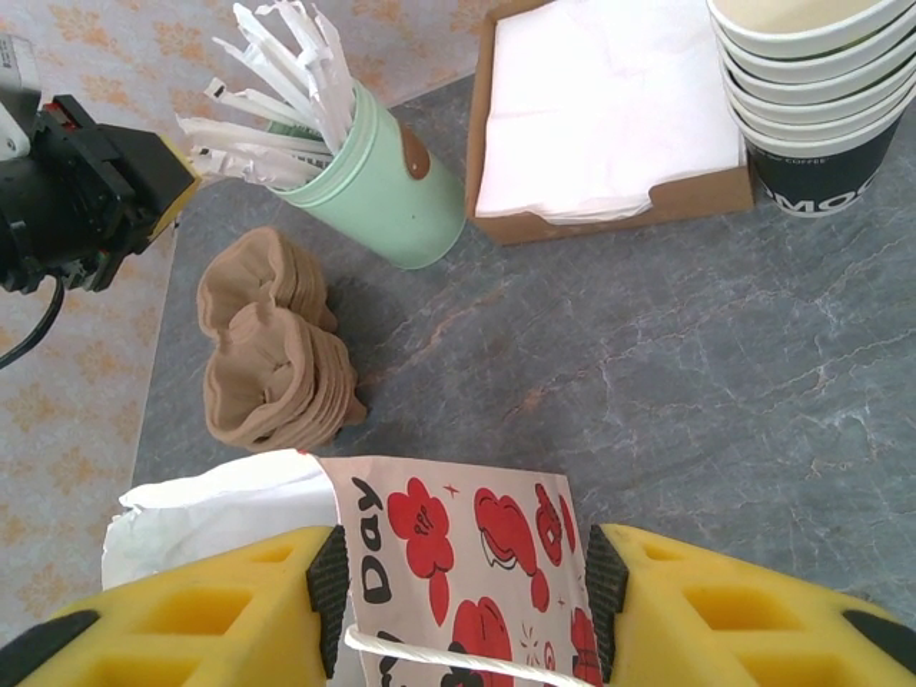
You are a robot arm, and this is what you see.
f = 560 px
| side shift to align with the green cup | left: 61 mm |
| the green cup forward distance from tips along the tool axis | 380 mm |
